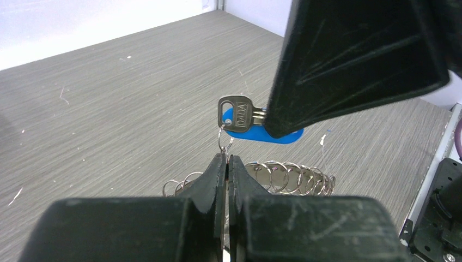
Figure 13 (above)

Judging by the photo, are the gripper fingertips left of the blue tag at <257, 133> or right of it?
Left
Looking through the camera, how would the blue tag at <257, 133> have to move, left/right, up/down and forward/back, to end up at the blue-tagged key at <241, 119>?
Left by 1.0 cm; up by 0.8 cm; back by 0.5 cm
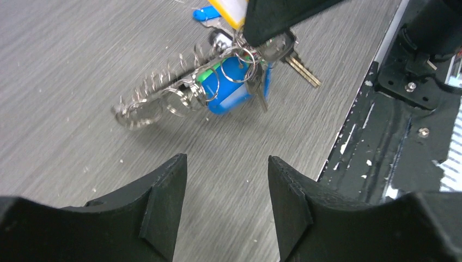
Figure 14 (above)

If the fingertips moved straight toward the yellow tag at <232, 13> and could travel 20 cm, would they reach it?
Yes
